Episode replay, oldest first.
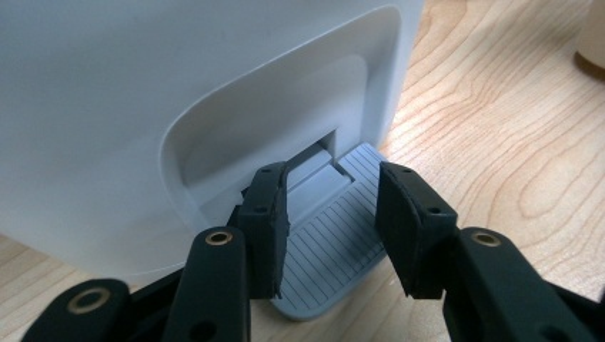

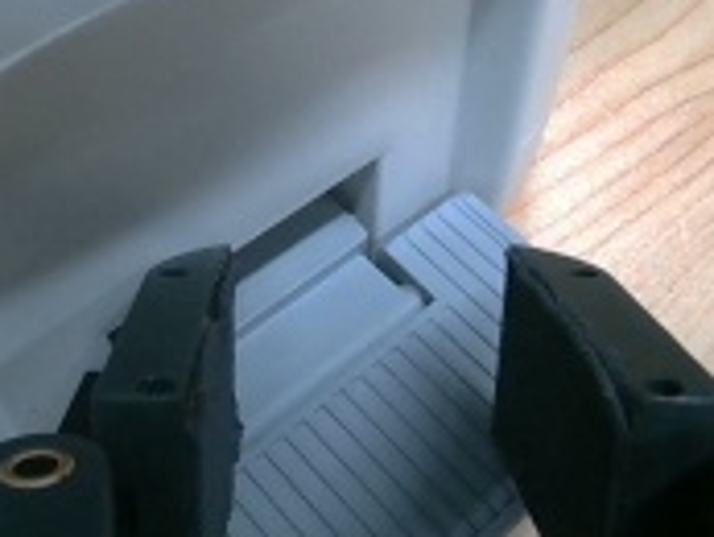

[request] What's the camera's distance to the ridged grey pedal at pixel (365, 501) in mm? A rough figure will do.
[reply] 97
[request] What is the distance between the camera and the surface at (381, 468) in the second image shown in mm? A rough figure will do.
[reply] 99
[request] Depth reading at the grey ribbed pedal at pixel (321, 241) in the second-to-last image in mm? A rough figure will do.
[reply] 97
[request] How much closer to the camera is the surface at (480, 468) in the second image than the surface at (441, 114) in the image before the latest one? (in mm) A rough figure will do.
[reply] 57
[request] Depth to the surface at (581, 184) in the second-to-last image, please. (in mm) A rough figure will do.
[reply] 126
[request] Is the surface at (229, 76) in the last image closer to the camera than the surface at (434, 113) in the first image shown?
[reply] yes
